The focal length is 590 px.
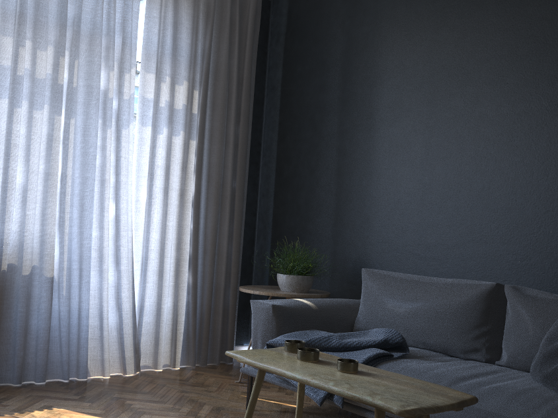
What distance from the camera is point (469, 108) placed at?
10.9ft

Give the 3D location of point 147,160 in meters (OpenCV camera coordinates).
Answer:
(-0.87, -0.32, 3.88)

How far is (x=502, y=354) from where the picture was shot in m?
2.74

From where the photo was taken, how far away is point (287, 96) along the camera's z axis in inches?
179

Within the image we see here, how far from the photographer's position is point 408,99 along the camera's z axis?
364cm

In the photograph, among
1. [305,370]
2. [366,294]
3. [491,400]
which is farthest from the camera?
[366,294]

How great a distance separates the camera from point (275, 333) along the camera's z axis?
3076 mm

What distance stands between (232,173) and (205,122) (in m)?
0.41

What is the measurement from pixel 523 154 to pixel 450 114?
1.70 ft

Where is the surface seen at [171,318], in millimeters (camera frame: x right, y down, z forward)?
(-739, 755, 4004)

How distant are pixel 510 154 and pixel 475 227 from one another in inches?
16.7

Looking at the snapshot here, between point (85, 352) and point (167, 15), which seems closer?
point (85, 352)

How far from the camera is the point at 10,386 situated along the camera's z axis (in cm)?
327

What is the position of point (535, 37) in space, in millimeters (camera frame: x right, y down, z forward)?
(1319, -879, 3054)

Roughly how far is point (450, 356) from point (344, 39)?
2308mm

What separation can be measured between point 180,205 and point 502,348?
7.41 feet

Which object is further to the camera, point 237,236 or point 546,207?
point 237,236

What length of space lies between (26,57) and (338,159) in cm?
205

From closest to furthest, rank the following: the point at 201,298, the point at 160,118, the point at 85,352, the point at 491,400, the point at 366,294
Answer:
the point at 491,400, the point at 366,294, the point at 85,352, the point at 160,118, the point at 201,298

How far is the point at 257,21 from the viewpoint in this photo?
4.48 meters

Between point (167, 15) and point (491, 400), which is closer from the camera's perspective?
point (491, 400)

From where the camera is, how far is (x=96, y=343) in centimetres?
360

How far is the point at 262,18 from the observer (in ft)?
15.6
